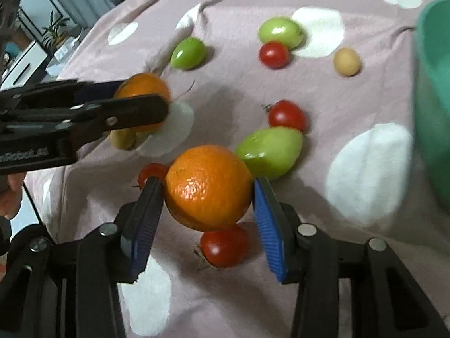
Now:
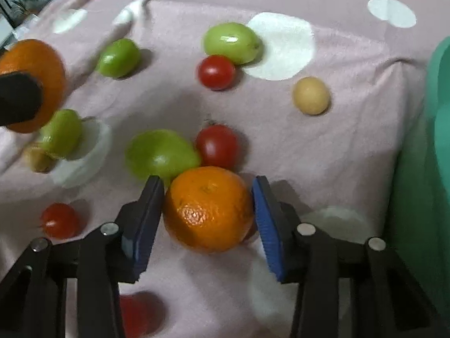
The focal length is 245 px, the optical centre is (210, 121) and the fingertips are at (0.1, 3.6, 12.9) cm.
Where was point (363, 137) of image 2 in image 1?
[388, 82]
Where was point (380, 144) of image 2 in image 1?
[403, 88]
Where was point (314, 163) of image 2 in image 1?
[358, 106]
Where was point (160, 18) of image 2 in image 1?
[218, 20]
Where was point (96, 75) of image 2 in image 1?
[169, 68]
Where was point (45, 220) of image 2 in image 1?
[144, 177]
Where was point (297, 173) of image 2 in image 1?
[346, 115]
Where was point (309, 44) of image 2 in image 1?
[340, 27]
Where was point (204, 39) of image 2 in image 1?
[259, 32]
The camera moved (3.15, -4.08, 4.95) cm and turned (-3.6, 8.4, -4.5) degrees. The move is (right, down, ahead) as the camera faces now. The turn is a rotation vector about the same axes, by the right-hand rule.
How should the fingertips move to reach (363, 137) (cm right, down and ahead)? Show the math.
In image 1: (388, 82)
Lens distortion: too large to triangulate
Depth by eye: about 12.2 cm
Right of the camera: about 8.9 cm
Down from the camera: about 0.9 cm
Offset = (right, down, depth) - fingertips = (8.9, 0.9, 12.2) - (0.1, 3.6, 12.9) = (8.8, -2.7, -0.7) cm
Would the fingertips close on that exact spot? no
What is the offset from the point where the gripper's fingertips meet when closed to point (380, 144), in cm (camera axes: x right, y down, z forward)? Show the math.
In image 1: (403, 88)
Lens distortion: too large to triangulate
Depth by eye: about 11.0 cm
Right of the camera: about 9.4 cm
Down from the camera: about 1.2 cm
Offset = (right, down, depth) - fingertips = (9.4, 1.2, 11.0) - (0.1, 3.6, 12.9) = (9.3, -2.4, -1.9) cm
Would the fingertips close on that exact spot? no
